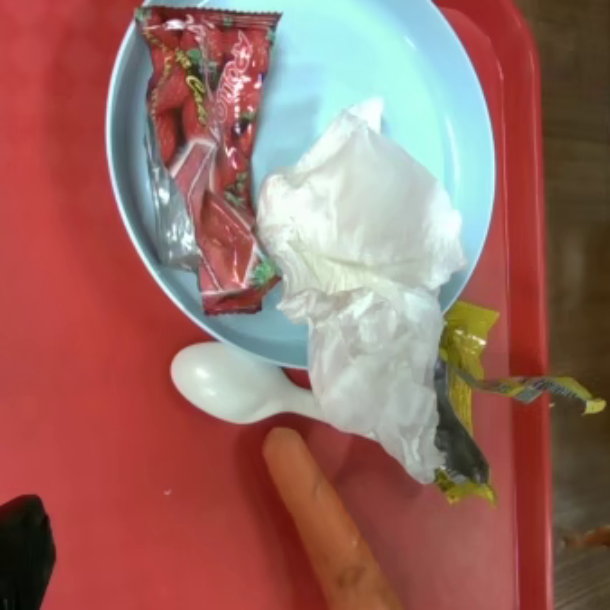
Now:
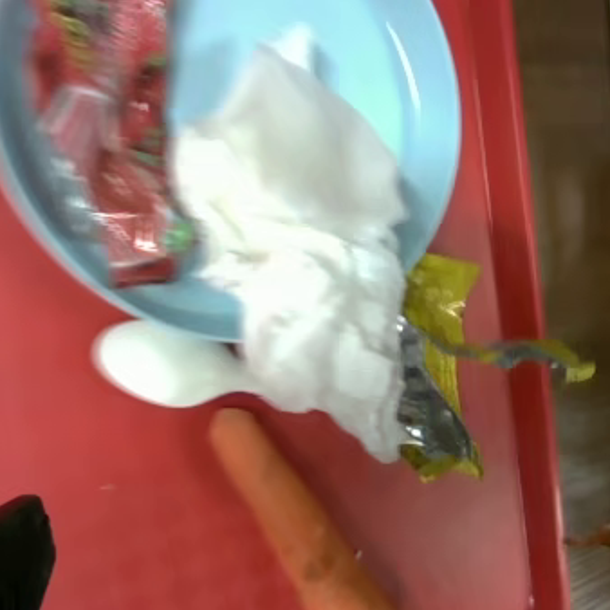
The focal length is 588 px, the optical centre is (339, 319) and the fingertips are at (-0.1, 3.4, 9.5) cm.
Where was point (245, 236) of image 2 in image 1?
[318, 275]
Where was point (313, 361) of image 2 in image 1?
[374, 390]
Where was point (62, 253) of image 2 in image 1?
[156, 278]
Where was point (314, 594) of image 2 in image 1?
[345, 601]
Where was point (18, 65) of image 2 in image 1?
[135, 110]
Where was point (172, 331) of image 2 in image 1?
[241, 354]
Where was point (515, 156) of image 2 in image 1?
[535, 219]
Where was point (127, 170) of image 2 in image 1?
[222, 210]
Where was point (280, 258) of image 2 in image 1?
[351, 297]
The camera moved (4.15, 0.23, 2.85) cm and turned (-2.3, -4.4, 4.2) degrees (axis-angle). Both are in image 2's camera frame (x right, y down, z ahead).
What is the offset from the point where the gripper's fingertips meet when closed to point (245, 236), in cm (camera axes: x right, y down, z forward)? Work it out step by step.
In image 1: (318, 275)
Lens distortion: small
Without the rotation = (318, 275) rotated by (2.3, 4.4, -4.2) degrees = (359, 251)
Disparity in x = 359 - 245 = 114 px
Pixels from centre = 359 - 339 = 20 px
Depth = (focal length × move right - pixels from centre × move ahead) / disparity = (588 × 4.15 - 20 × 2.85) / 114 = (2440.2 - 57) / 114 = 2383.2 / 114 = 20.9 cm
Right of the camera = (x - centre x) × depth / focal length = (245 - 339) × 20.9 / 588 = -3.3 cm
Down from the camera = (y - centre y) × depth / focal length = (236 - 319) × 20.9 / 588 = -3.0 cm
From the fingertips = (right, down, depth) - fingertips = (-3.3, -3.0, 20.9) - (-0.1, 3.4, 9.5) = (-3.2, -6.4, 11.4) cm
Between the fingers? no
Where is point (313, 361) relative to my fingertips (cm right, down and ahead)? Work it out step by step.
In image 1: (374, 390)
Lens distortion: small
Without the rotation = (374, 390) rotated by (2.3, 4.4, -4.2) degrees = (424, 362)
Disparity in x = 424 - 313 = 111 px
Pixels from centre = 424 - 339 = 85 px
Depth = (focal length × move right - pixels from centre × move ahead) / disparity = (588 × 4.15 - 85 × 2.85) / 111 = (2440.2 - 242.25) / 111 = 2197.95 / 111 = 19.8 cm
Right of the camera = (x - centre x) × depth / focal length = (313 - 339) × 19.8 / 588 = -0.9 cm
Down from the camera = (y - centre y) × depth / focal length = (361 - 319) × 19.8 / 588 = 1.4 cm
From the fingertips = (right, down, depth) - fingertips = (-0.9, 1.4, 19.8) - (-0.1, 3.4, 9.5) = (-0.8, -2.0, 10.3) cm
Between the fingers? no
